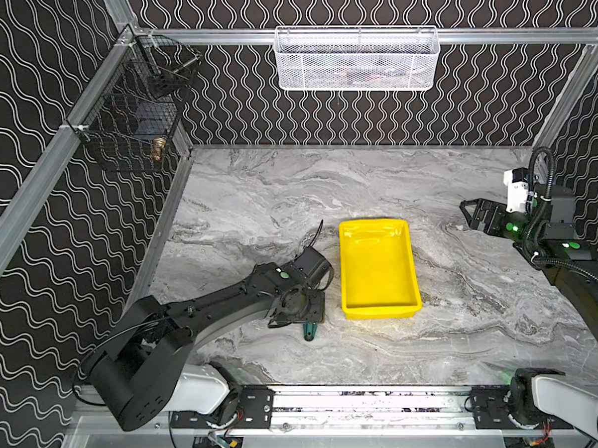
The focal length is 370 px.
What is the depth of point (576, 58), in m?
1.019
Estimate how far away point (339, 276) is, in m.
0.867
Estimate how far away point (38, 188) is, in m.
0.625
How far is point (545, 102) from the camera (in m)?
1.133
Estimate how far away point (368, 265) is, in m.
0.928
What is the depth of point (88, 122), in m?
0.741
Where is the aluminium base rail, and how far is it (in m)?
(295, 409), 0.767 m
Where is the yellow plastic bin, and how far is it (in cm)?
(378, 271), 93.5 cm
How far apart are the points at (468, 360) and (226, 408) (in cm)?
51.1
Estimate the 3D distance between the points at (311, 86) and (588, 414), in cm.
81.7
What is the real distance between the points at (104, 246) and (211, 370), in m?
0.430
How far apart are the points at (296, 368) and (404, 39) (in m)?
0.816
